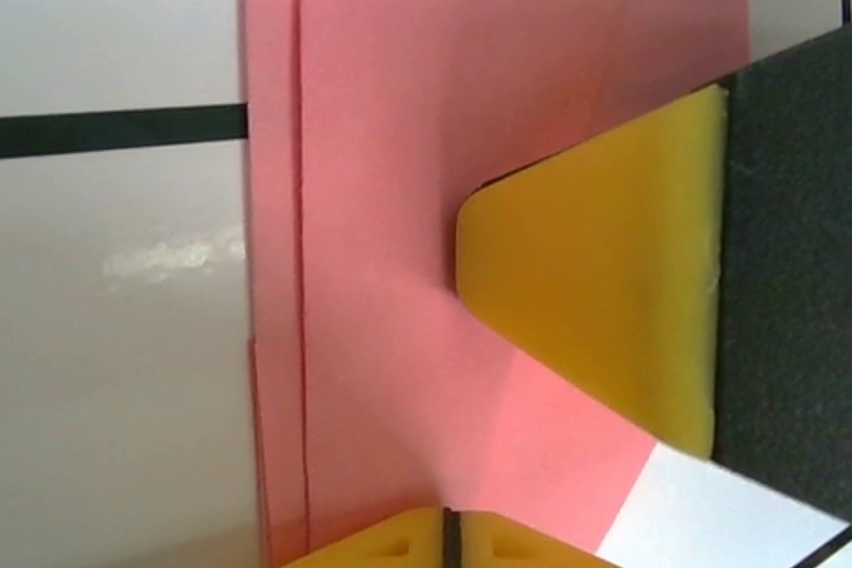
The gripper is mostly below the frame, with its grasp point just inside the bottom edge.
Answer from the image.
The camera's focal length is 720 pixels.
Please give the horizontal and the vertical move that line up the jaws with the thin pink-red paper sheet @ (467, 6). 0.002 meters to the right, then 0.062 meters up.
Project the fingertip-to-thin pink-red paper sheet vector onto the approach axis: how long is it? 0.036 meters.
